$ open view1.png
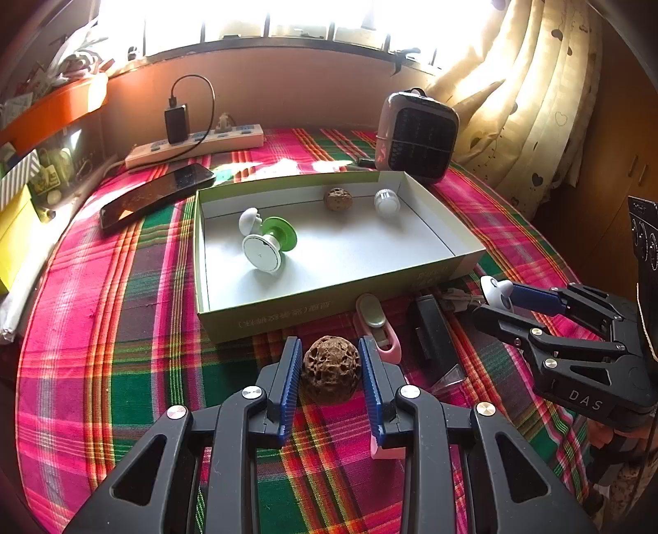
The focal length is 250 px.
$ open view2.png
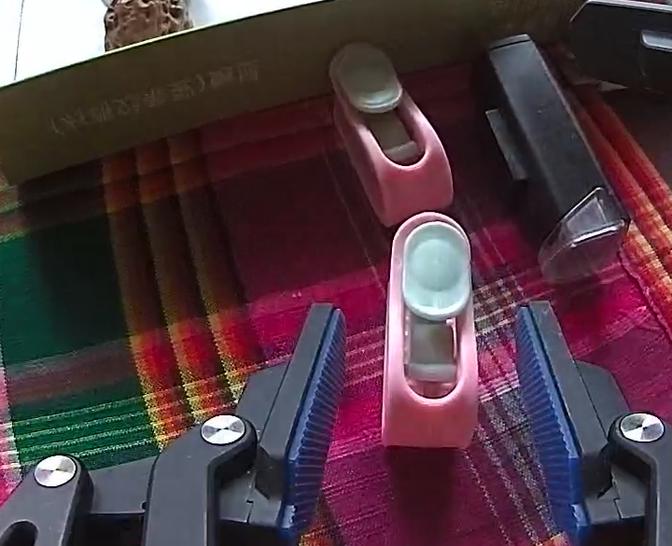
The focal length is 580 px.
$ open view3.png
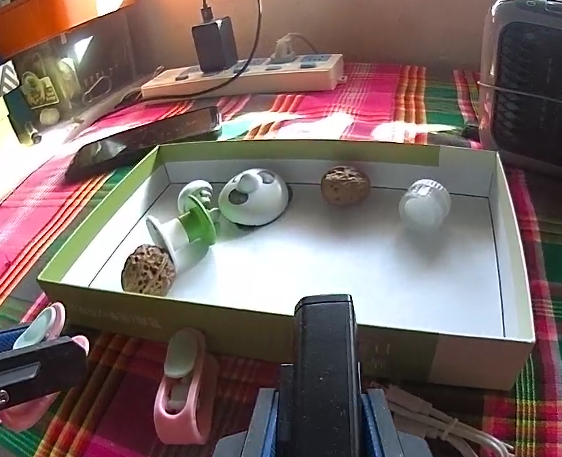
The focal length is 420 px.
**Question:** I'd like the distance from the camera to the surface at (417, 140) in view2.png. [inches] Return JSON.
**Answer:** {"value_in": 5.4}

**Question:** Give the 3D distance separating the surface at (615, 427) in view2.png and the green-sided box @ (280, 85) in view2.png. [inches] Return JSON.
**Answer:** {"value_in": 4.8}

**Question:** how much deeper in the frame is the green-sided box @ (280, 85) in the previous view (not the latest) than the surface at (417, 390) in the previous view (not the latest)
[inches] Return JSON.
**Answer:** {"value_in": 1.8}

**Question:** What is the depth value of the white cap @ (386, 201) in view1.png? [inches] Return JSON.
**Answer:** {"value_in": 9.9}

